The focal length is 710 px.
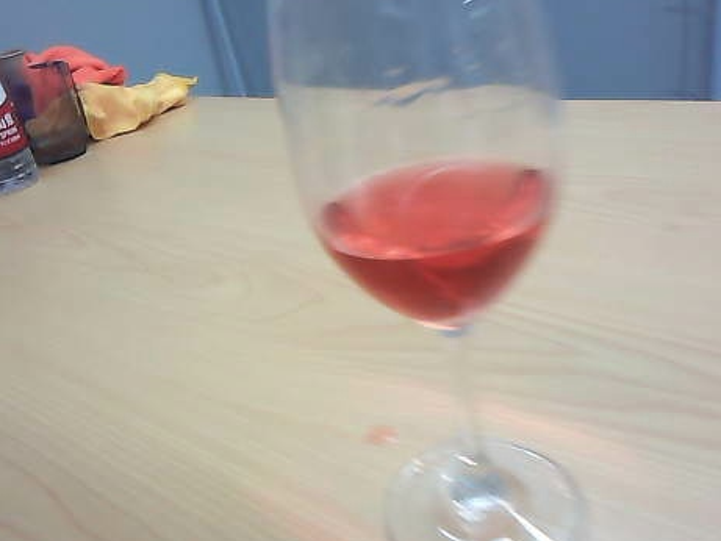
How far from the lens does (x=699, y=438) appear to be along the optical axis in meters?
0.29

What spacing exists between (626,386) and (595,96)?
169.2 centimetres

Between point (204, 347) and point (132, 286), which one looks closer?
point (204, 347)

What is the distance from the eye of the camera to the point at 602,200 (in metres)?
0.49

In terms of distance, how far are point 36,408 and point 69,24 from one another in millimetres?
2087

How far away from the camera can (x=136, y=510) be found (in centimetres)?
30.8

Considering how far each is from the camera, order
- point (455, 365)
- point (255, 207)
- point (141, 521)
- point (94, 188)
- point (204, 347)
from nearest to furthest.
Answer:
point (141, 521), point (455, 365), point (204, 347), point (255, 207), point (94, 188)

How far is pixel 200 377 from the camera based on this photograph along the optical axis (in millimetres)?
392

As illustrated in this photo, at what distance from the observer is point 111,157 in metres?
0.83

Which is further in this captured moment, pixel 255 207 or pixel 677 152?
pixel 255 207

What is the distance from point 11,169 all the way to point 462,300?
0.72 metres

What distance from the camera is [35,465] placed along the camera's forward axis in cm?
35.0

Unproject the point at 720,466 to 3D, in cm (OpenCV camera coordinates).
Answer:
(13.7, 7.5, 27.4)

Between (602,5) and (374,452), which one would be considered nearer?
(374,452)

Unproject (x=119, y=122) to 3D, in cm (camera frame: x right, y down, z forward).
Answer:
(-30.1, -18.5, 89.3)

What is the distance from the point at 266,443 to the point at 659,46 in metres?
1.68

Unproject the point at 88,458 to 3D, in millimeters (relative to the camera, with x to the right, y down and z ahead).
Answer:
(-136, 94, 347)

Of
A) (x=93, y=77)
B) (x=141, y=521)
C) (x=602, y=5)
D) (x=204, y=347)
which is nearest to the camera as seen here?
(x=141, y=521)

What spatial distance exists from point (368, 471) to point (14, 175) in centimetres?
64.0

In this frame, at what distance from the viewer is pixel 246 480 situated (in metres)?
0.31

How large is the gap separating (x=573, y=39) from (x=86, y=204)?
4.851 ft

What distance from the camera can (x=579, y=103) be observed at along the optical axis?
0.67m

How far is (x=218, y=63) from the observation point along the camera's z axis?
2621 millimetres
